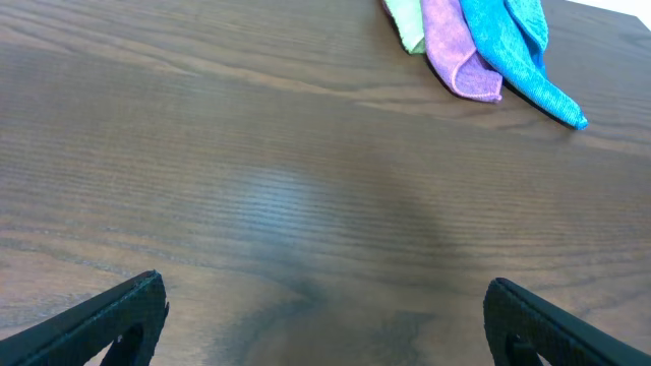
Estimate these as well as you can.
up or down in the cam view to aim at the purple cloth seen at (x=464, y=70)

It has to go up to point at the purple cloth.

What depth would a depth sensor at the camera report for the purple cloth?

Roughly 33.4 cm from the viewpoint.

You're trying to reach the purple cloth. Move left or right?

Should be right.

